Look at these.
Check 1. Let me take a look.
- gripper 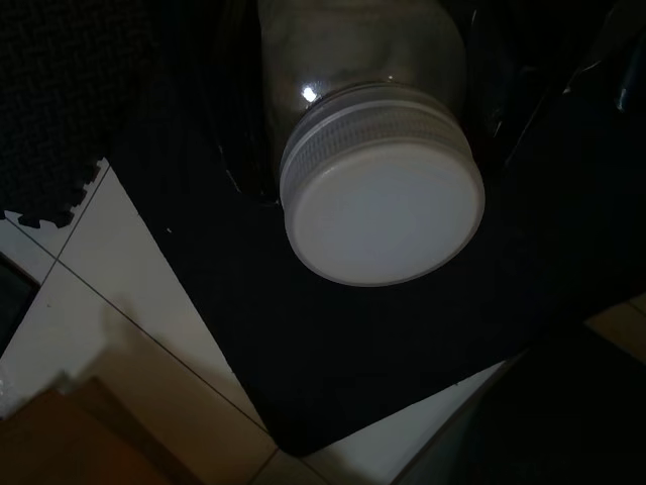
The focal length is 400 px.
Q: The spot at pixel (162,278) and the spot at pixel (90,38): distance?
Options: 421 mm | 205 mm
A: 421 mm
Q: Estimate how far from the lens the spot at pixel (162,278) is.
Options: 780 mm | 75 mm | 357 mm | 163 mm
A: 780 mm
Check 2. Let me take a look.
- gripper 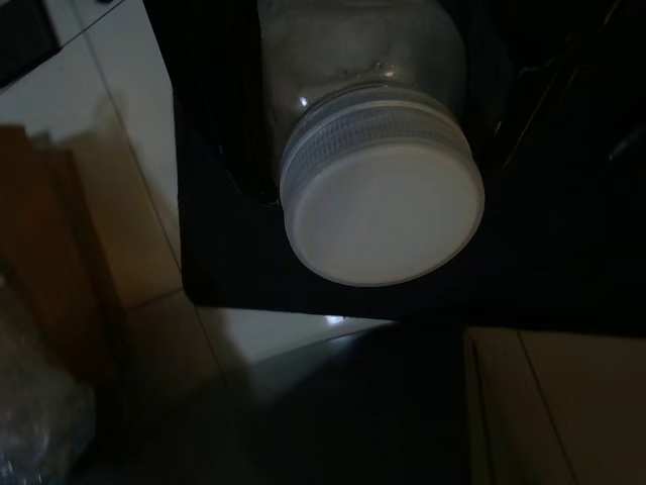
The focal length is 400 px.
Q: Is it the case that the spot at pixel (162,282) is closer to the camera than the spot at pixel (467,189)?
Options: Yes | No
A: No
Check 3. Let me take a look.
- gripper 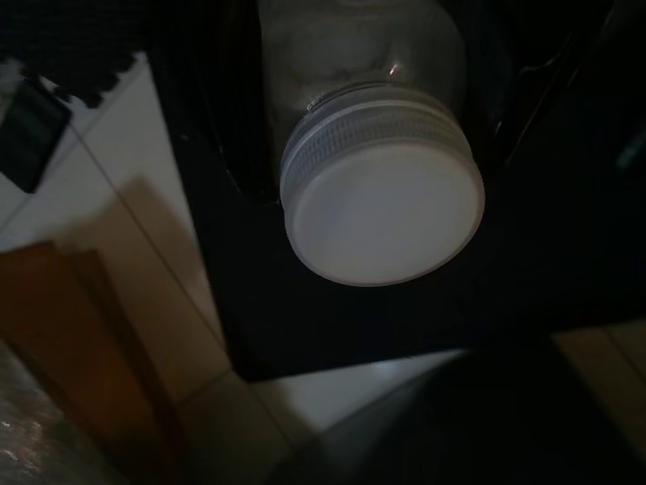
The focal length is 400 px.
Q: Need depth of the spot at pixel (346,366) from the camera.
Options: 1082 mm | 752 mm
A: 752 mm
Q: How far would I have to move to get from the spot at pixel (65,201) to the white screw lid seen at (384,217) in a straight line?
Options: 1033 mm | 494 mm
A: 1033 mm
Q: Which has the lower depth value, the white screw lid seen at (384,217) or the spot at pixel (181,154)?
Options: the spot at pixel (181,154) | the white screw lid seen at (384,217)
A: the white screw lid seen at (384,217)
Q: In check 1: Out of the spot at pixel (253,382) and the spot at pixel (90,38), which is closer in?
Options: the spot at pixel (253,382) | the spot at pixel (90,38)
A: the spot at pixel (90,38)
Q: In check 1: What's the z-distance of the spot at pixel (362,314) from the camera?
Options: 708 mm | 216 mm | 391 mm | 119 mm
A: 708 mm
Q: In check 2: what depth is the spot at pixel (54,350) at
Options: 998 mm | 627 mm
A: 627 mm
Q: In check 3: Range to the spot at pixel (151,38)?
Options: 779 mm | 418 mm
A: 779 mm
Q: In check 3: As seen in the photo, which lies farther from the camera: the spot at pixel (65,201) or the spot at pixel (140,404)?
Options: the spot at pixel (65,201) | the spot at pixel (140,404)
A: the spot at pixel (65,201)
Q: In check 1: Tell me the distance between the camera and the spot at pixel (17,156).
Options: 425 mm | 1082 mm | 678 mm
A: 678 mm
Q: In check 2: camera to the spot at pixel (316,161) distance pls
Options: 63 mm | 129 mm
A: 63 mm
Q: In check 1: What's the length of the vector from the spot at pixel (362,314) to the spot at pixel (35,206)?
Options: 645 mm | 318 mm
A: 645 mm
